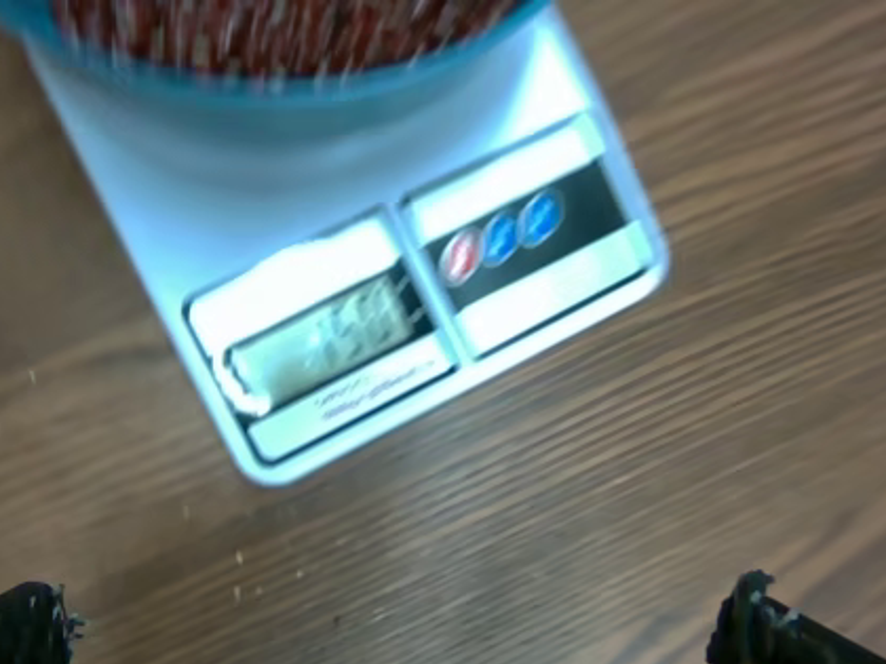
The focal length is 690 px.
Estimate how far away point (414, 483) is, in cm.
22.8
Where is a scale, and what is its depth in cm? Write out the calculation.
Location: (372, 256)
Edge pixels: (139, 276), (578, 55)
Apparent size = √((578 − 139)² + (276 − 55)²) = 491 px
Actual size ≈ 15.6 cm
Depth = focal length × actual size ÷ apparent size = 690 × 15.6 ÷ 491 = 21.9 cm
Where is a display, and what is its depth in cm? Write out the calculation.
Location: (287, 359)
Edge pixels: (242, 383), (402, 303)
Apparent size = √((402 − 242)² + (383 − 303)²) = 179 px
Actual size ≈ 5.5 cm
Depth = focal length × actual size ÷ apparent size = 690 × 5.5 ÷ 179 = 21.2 cm
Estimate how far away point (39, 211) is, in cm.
22.4
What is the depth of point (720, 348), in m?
0.242
